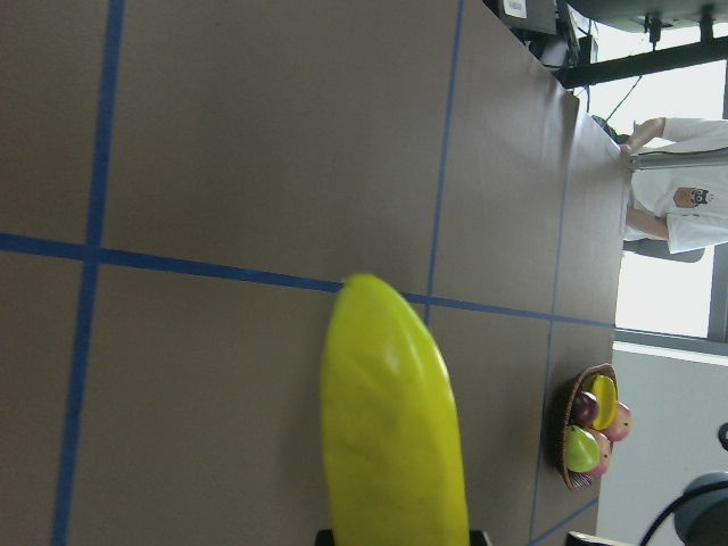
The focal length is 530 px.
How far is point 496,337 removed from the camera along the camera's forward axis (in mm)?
781

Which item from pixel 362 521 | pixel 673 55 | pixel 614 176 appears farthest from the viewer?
pixel 614 176

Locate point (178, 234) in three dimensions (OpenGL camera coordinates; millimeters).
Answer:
(-136, 30, -386)

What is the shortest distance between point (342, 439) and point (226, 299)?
288mm

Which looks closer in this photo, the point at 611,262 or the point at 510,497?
the point at 510,497

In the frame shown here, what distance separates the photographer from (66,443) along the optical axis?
13.26 inches

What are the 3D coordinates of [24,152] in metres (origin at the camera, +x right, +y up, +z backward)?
(-0.199, 0.072, -0.309)

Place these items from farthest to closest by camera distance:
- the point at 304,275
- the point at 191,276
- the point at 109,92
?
the point at 304,275
the point at 191,276
the point at 109,92

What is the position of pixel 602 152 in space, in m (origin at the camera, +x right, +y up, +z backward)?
(0.487, 0.250, -1.079)

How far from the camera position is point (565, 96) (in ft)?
3.002

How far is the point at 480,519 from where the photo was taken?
2.552 ft

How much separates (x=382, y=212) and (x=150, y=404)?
11.76 inches

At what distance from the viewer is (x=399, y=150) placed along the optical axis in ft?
1.894

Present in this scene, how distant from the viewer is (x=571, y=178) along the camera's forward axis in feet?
3.164

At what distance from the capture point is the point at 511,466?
0.847 meters

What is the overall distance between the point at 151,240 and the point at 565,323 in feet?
2.686

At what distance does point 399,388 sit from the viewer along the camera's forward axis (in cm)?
15.0

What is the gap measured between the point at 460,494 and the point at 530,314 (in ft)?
2.470

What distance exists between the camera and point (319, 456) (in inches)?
20.22

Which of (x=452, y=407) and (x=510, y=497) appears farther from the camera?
(x=510, y=497)

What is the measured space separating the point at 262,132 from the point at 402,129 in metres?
0.194

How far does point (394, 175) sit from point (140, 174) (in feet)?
0.932

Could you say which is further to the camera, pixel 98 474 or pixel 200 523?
pixel 200 523
